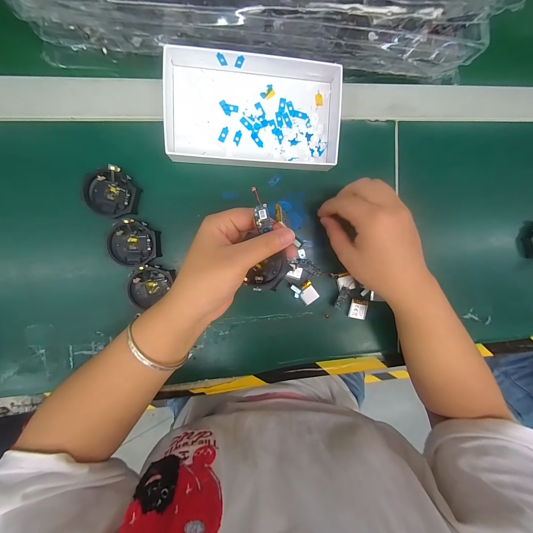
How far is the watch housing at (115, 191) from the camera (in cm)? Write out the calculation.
Edges: (82, 191), (141, 191)
Actual size ≈ 6.1 cm
Size in pixels = 141 - 82 = 59 px
Focal length ≈ 250 px
Depth = focal length × actual size / size in pixels = 250 × 6.1 / 59 = 25.8 cm
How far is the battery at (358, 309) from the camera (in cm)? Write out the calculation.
Edges: (360, 299), (355, 319)
Actual size ≈ 2.4 cm
Size in pixels = √((360 - 355)² + (319 - 299)²) = 21 px
Depth = focal length × actual size / size in pixels = 250 × 2.4 / 21 = 28.6 cm
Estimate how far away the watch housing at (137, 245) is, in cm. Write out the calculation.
Edges: (106, 242), (160, 242)
Actual size ≈ 5.7 cm
Size in pixels = 160 - 106 = 54 px
Depth = focal length × actual size / size in pixels = 250 × 5.7 / 54 = 26.4 cm
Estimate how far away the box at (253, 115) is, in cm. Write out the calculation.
Edges: (162, 102), (341, 117)
Actual size ≈ 18.7 cm
Size in pixels = √((341 - 162)² + (117 - 102)²) = 180 px
Depth = focal length × actual size / size in pixels = 250 × 18.7 / 180 = 26.0 cm
